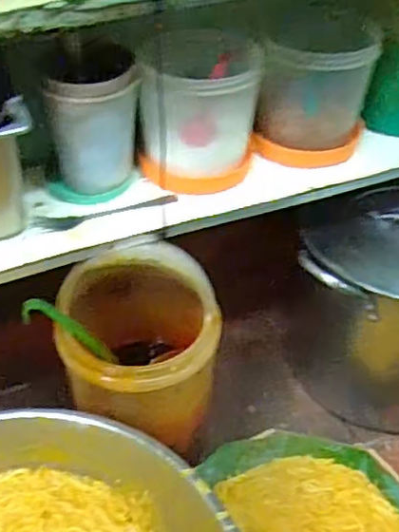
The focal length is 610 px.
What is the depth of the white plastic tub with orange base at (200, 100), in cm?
71.2
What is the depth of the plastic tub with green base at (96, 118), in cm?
67.5
